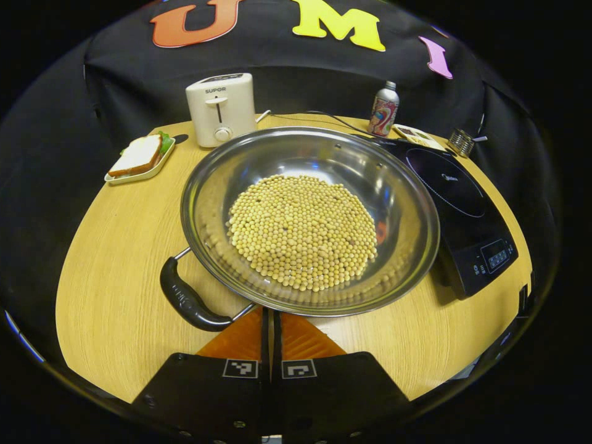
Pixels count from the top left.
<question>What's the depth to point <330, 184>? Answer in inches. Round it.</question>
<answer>11 inches</answer>
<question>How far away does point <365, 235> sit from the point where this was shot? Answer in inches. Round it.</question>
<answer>9 inches</answer>
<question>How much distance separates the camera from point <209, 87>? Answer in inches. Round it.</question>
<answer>9 inches</answer>
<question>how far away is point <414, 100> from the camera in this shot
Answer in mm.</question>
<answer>539 millimeters</answer>
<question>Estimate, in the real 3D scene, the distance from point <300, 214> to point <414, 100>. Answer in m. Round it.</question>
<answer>0.79 meters</answer>
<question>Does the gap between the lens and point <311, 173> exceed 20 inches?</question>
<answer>no</answer>
